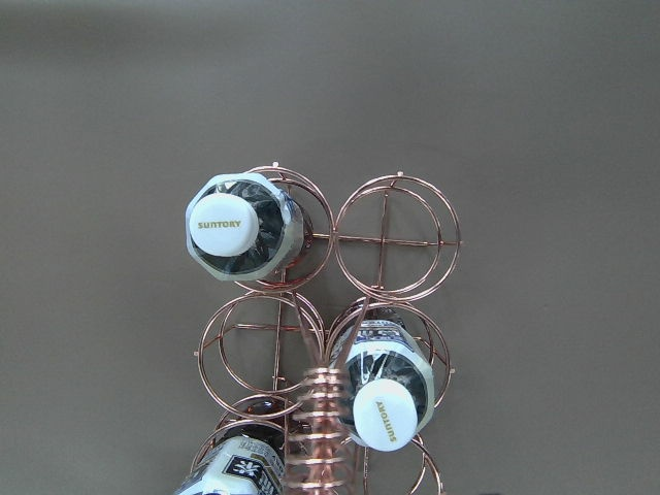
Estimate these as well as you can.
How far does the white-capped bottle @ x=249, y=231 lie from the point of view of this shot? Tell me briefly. Roughly 277 millimeters.
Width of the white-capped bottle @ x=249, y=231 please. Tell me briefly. About 69 millimeters across.
